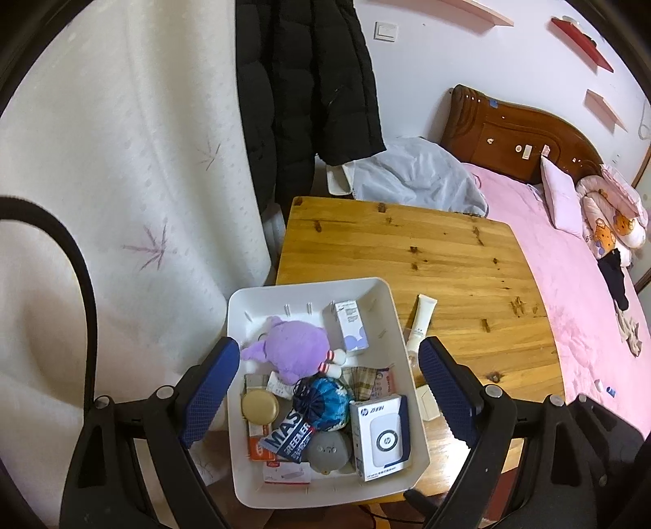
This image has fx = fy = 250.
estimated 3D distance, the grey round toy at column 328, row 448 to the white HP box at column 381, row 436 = 7 centimetres.
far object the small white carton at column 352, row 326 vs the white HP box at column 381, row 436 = The small white carton.
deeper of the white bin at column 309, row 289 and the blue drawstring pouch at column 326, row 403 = The white bin.
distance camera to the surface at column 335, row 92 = 47 centimetres.
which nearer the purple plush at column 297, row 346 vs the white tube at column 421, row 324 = The purple plush.
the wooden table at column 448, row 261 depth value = 50 centimetres.
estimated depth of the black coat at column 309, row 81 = 42 centimetres.
